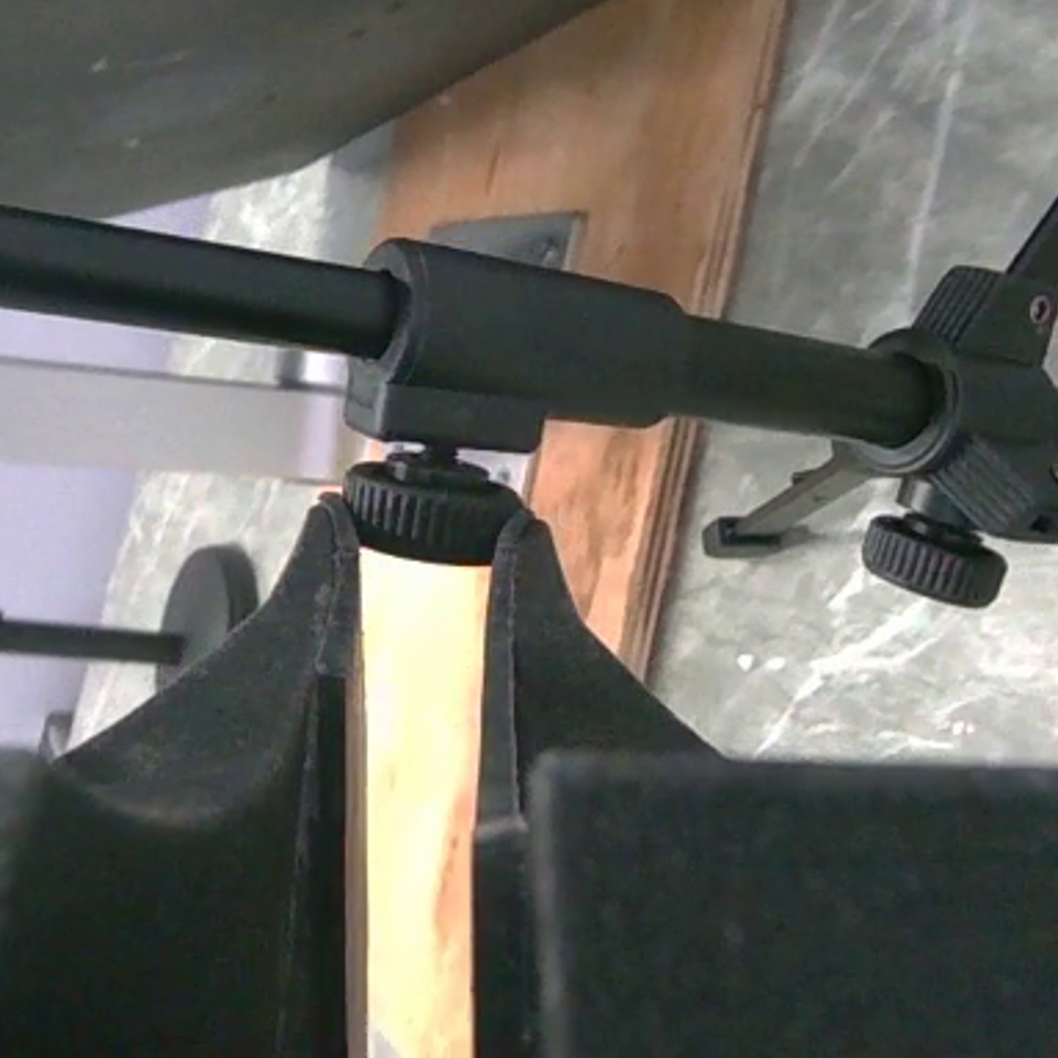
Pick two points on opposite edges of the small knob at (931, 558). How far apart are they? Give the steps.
Real size ≈ 2.1 cm
Endpoints: (863, 539), (1001, 578)
Size in the image = sqrt((1001 - 863)^2 + (578 - 539)^2) = 143 px
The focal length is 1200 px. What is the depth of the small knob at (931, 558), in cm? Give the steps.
Depth = focal length * real size / size in the image = 1200 * 2.1 / 143 = 17.6 cm
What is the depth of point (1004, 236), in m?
0.26
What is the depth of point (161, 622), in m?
0.64
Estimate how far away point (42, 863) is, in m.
0.03
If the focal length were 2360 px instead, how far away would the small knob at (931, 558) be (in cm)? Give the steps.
Depth = focal length * real size / size in the image = 2360 * 2.1 / 143 = 34.7 cm
